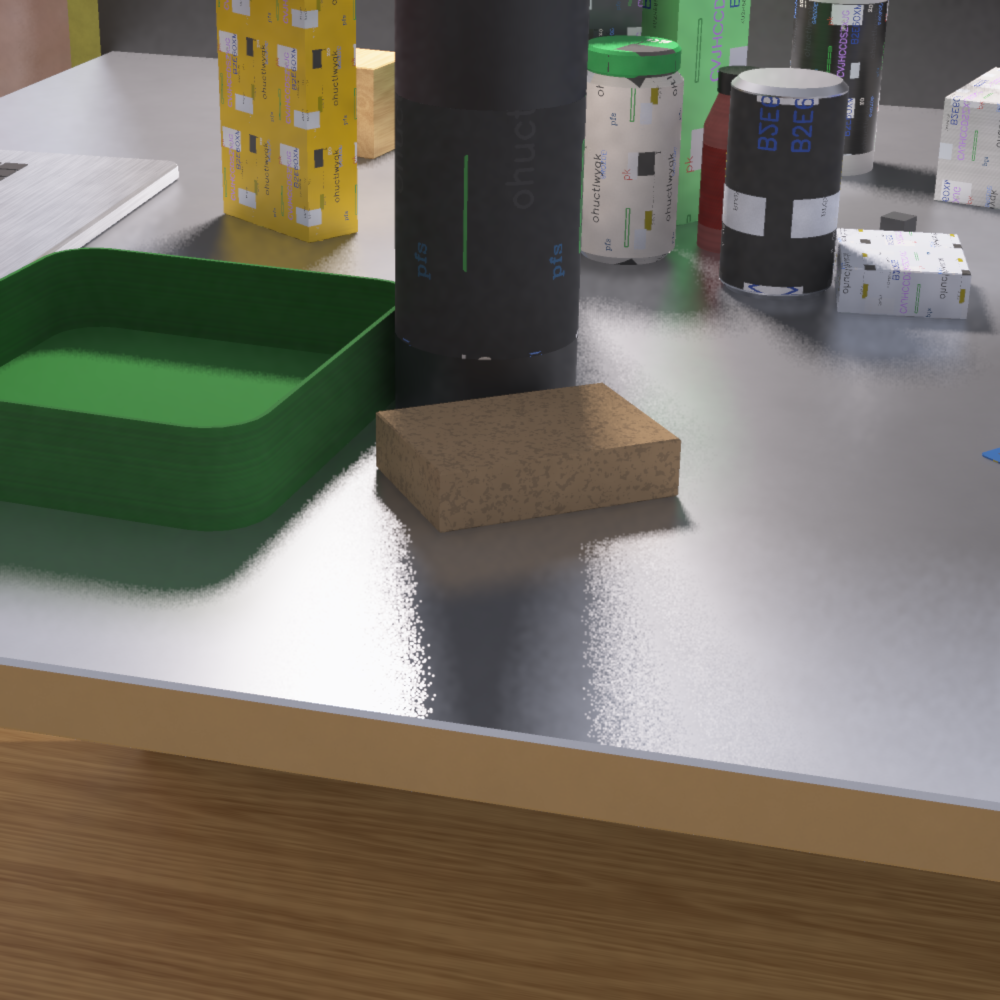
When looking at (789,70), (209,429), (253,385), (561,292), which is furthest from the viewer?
(789,70)

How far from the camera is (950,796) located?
2.108 feet

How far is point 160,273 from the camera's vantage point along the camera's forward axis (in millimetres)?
1036

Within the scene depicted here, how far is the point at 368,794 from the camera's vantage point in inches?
78.98

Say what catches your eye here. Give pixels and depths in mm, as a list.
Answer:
- jar [631,149]: 1160 mm
- can [782,182]: 1102 mm

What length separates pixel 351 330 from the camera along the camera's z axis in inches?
39.93

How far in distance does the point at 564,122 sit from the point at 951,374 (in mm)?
270

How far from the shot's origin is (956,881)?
1.88 meters

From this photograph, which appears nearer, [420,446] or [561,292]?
[420,446]

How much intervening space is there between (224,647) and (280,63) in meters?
0.57

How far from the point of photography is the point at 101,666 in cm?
71.3

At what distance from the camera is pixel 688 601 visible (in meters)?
0.77

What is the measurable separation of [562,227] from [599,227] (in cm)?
28.8

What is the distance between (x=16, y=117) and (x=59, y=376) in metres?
0.62

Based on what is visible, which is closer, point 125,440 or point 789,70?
point 125,440

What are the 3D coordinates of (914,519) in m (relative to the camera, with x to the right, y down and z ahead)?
(0.178, 0.008, 0.849)

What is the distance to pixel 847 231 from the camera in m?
1.17

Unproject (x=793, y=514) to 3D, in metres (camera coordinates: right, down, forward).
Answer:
(0.127, 0.006, 0.851)
